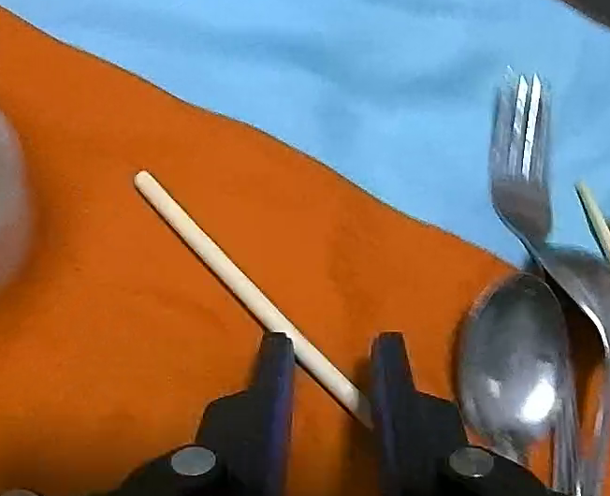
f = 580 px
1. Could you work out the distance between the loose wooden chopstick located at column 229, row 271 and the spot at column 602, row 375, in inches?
Approx. 4.4 in
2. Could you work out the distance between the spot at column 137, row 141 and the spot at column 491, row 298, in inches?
Approx. 4.2 in
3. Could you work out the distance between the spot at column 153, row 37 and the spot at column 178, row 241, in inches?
Approx. 2.8 in
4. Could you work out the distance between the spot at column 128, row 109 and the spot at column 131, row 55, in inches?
Approx. 0.8 in
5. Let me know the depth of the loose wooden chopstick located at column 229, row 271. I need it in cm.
Approx. 13.6 cm
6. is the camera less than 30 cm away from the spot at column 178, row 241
Yes
